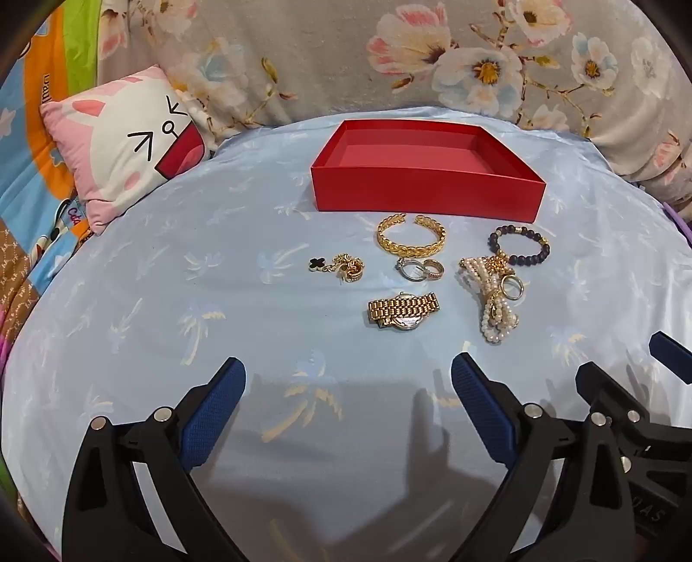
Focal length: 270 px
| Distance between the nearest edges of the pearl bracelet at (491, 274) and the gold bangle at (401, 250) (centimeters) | 2.9 |
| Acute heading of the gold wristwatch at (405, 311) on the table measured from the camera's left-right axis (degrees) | 11 |
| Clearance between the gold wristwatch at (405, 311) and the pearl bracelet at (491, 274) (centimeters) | 2.7 |
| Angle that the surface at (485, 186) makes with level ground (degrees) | 89 |
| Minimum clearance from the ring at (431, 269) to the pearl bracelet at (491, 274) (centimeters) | 1.3 |
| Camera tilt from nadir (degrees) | 45 |
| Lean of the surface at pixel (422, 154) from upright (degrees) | 86 |
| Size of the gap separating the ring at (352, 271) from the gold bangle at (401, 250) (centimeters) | 2.6 |
